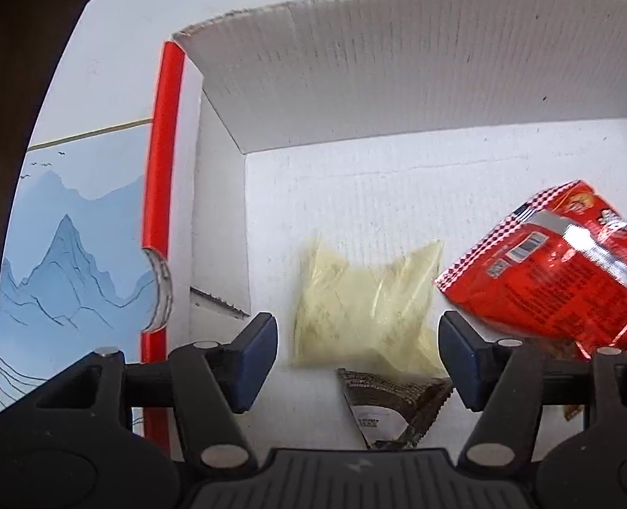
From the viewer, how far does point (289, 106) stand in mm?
224

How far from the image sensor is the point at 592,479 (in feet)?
0.162

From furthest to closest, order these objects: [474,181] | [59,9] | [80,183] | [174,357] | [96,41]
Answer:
[59,9] → [96,41] → [80,183] → [474,181] → [174,357]

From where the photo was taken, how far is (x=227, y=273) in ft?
0.708

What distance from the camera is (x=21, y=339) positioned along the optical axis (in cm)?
26.7

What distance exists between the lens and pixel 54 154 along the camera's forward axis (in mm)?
300

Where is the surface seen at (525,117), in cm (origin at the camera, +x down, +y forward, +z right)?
(-7.9, 23.5, 12.3)

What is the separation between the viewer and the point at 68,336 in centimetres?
26.1

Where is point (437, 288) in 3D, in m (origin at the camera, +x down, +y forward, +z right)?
(0.019, 0.230, 0.064)

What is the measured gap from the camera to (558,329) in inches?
6.60

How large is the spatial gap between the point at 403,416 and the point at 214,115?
169mm

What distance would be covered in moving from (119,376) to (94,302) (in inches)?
7.88

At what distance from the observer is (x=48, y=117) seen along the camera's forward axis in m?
0.311

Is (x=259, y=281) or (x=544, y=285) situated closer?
(x=544, y=285)

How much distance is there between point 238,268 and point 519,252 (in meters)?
0.140

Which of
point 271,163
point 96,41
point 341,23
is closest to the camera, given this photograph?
point 341,23

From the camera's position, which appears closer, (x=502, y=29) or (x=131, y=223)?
(x=502, y=29)

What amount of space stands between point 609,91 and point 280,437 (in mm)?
265

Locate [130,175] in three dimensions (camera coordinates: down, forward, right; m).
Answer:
(-0.050, 0.281, -0.122)

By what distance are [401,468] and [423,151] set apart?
21.5 centimetres

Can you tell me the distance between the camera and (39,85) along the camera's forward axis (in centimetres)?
133.5

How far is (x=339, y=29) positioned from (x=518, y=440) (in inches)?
6.61
